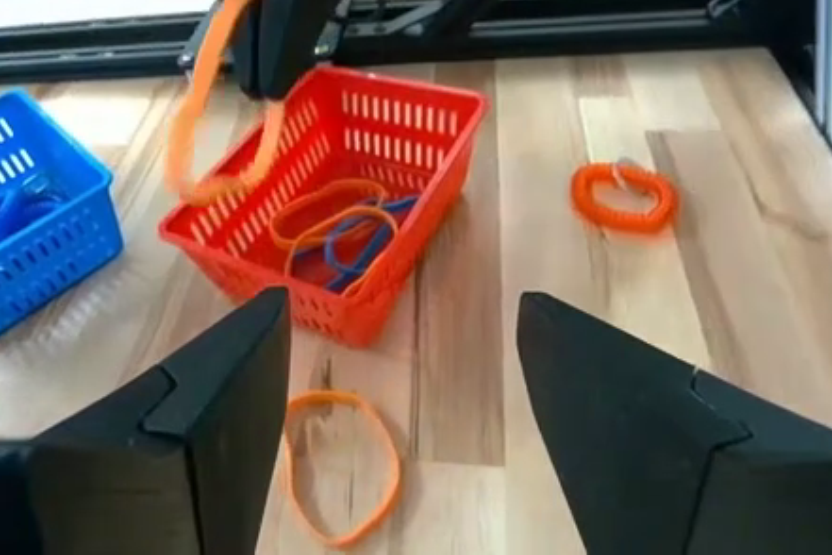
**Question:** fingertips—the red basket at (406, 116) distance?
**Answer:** approx 25.9 cm

